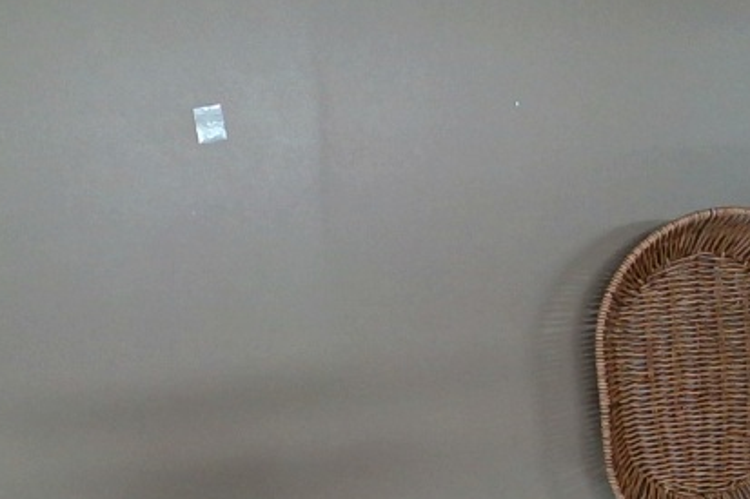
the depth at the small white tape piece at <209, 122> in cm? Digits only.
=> 58
